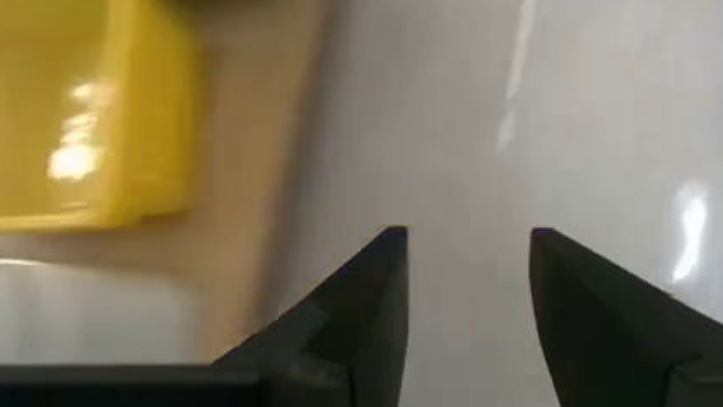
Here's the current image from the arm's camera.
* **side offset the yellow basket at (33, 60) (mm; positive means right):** -226
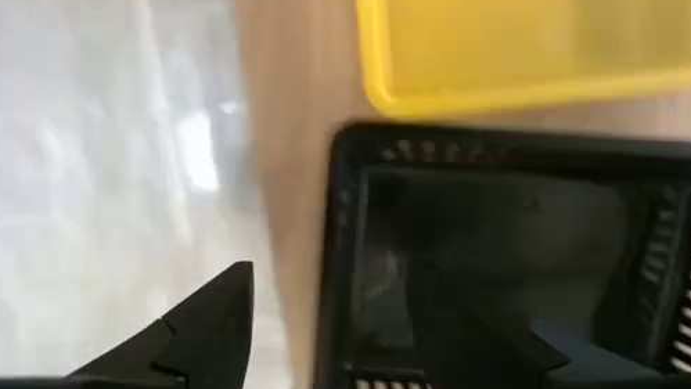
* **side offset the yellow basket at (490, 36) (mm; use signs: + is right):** +77
